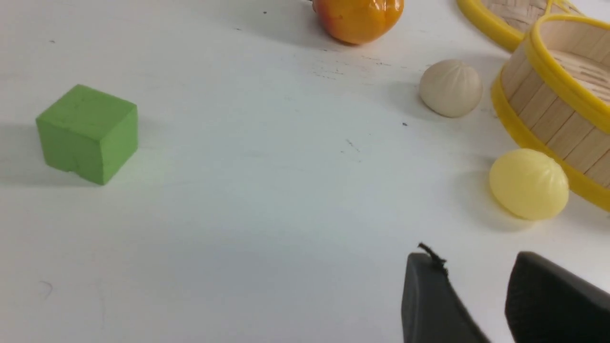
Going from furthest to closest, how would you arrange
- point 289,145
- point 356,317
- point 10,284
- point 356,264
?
point 289,145, point 356,264, point 356,317, point 10,284

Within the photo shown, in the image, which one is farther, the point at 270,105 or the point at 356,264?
the point at 270,105

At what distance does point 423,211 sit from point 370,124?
0.087m

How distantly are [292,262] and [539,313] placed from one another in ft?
0.491

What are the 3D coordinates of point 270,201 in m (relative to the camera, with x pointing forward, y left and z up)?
(0.259, 0.022, -0.015)

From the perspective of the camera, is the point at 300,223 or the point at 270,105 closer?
the point at 300,223

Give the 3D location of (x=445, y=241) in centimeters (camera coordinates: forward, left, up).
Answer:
(28.1, -8.9, -4.2)

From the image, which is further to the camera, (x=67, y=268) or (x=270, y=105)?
(x=270, y=105)

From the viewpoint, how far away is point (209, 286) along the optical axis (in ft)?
0.693

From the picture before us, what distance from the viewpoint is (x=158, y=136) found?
0.269m

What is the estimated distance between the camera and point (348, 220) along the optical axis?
0.268 metres

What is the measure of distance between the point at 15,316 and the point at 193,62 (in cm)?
21.4

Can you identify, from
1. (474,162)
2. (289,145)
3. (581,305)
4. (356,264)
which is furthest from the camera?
(474,162)

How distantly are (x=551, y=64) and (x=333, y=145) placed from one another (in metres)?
0.192

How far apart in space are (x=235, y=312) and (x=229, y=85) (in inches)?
7.11

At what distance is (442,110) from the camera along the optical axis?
1.204ft

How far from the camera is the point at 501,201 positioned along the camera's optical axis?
0.301 meters

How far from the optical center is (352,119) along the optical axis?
33.9 cm

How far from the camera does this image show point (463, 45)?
1.632ft

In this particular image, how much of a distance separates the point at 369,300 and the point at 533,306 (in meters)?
0.138

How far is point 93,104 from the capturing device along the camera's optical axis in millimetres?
223

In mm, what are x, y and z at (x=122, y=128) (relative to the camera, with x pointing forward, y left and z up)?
(233, 100, 26)

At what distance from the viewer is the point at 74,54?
0.299 metres
